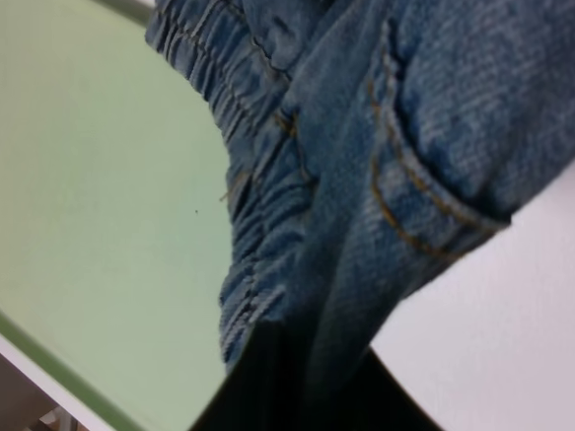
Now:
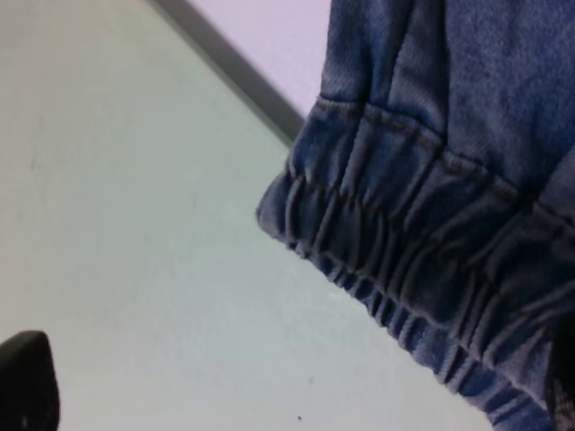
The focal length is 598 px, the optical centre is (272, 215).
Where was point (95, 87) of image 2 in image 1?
[1, 19]
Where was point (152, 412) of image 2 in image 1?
[111, 246]
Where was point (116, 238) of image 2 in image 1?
[49, 125]
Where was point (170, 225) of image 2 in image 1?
[76, 97]
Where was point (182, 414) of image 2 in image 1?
[130, 237]
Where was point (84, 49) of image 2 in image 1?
out of view
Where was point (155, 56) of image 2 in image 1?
out of view
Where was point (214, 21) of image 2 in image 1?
out of view
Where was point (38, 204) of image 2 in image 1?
out of view
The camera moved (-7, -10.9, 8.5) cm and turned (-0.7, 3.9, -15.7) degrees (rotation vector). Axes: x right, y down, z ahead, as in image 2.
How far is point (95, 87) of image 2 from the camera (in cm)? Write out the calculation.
In image 1: (1, 19)
Lens distortion: small
Corrected for the turn = (1, 19) rotated by (0.7, -3.9, 15.7) degrees = (17, -69)
Disparity in y = -69 − 87 = -156 px
Pixels from centre = -69 − 215 = -284 px
Depth = (focal length × move down − pixels from centre × move ahead) ÷ disparity = (598 × (-10.9) − (-284) × 8.5) ÷ (-156) = (-6518.2 − (-2414)) ÷ (-156) = -4104.2 ÷ (-156) = 26.3 cm
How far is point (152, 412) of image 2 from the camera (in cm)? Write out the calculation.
In image 1: (111, 246)
Lens distortion: small
Corrected for the turn = (111, 246) rotated by (0.7, -3.9, 15.7) degrees = (66, 188)
Disparity in y = 188 − 412 = -224 px
Pixels from centre = 188 − 215 = -27 px
Depth = (focal length × move down − pixels from centre × move ahead) ÷ disparity = (598 × (-10.9) − (-27) × 8.5) ÷ (-224) = (-6518.2 − (-229.5)) ÷ (-224) = -6288.7 ÷ (-224) = 28.1 cm
